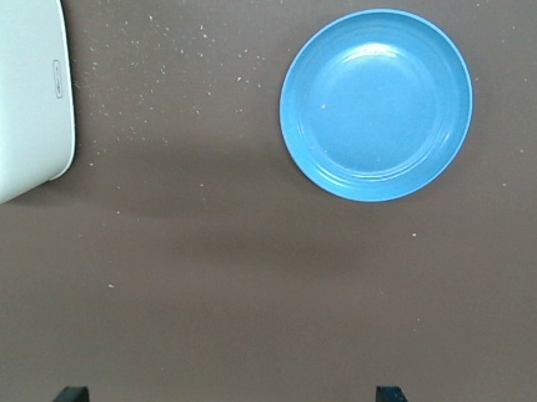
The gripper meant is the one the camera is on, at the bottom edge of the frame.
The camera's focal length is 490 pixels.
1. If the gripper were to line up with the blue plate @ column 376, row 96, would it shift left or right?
Right.
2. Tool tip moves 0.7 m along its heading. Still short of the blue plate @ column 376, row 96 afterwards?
No.
